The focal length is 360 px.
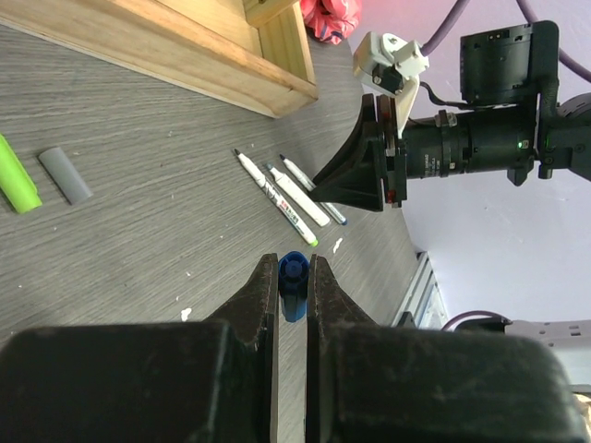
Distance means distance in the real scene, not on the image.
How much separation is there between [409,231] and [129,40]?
0.641 m

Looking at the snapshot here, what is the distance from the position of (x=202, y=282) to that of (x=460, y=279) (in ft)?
2.063

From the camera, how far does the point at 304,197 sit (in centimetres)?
38.0

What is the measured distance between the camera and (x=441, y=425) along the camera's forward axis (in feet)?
0.097

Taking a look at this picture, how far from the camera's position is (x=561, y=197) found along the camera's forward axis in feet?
1.974

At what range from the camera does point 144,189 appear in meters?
0.236

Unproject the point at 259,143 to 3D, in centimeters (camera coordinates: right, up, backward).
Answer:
(-3.6, 7.7, -35.1)

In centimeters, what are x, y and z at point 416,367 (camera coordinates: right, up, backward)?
(1.1, -1.3, -3.2)

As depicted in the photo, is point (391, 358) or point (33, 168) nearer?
point (391, 358)

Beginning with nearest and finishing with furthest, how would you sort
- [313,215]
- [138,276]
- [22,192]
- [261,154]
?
[22,192] → [138,276] → [261,154] → [313,215]

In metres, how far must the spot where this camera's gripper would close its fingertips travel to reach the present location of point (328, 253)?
0.271

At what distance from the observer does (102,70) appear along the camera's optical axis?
0.752 ft

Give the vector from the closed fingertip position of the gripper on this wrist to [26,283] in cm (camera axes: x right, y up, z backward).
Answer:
(-12.8, -1.3, -2.3)

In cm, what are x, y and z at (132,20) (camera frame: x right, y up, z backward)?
(-9.2, 11.3, -20.1)

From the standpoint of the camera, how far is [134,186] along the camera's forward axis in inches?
9.09

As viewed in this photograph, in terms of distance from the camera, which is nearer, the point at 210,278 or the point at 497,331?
the point at 210,278

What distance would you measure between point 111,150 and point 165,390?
22.5 centimetres

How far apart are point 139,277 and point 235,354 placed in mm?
200

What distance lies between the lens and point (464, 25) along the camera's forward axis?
0.587 metres

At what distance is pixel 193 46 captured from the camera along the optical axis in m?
0.234

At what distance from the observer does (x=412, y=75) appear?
0.265 metres

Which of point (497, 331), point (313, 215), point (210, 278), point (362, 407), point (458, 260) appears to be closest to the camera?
point (362, 407)

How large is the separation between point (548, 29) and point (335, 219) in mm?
265

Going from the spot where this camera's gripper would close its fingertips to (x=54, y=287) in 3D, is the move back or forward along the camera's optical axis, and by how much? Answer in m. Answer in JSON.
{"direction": "forward", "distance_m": 0.032}

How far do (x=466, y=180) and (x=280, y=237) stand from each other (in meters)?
0.466

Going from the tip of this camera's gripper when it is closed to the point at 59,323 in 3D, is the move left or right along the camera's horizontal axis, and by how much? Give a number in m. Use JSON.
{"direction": "left", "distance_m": 0.117}
